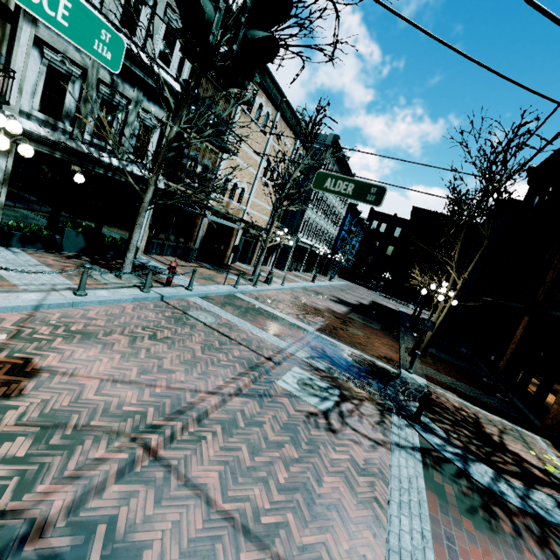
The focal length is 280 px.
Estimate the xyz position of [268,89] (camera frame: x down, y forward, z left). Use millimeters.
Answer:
(-11576, 17031, 719)

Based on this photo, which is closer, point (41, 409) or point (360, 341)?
point (41, 409)

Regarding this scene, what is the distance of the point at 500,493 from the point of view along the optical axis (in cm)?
538

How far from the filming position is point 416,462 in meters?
5.46

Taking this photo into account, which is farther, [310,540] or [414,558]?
[414,558]

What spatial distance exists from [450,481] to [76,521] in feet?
19.5

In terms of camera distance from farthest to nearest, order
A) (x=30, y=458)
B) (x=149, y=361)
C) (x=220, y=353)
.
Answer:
(x=220, y=353) → (x=149, y=361) → (x=30, y=458)

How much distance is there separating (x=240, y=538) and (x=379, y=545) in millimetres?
1836

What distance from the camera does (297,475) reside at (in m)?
4.14

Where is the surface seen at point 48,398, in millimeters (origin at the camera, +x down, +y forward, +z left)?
(1664, 3930, 3248)

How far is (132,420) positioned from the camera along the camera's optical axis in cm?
407

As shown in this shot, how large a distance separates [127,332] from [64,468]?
11.8ft

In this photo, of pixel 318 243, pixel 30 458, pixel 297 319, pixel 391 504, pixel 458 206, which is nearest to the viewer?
pixel 30 458

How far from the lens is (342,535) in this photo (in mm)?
3496

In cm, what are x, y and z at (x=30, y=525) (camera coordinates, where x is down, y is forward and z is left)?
(223, 254, 227)

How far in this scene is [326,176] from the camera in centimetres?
670

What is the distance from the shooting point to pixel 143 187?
12.1 metres

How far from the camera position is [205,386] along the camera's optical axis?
5.47m

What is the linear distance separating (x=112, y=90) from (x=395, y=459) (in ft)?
44.7

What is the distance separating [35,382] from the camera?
411 centimetres

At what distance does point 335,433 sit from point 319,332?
643 cm

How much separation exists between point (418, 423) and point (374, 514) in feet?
11.7

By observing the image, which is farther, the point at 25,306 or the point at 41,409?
the point at 25,306
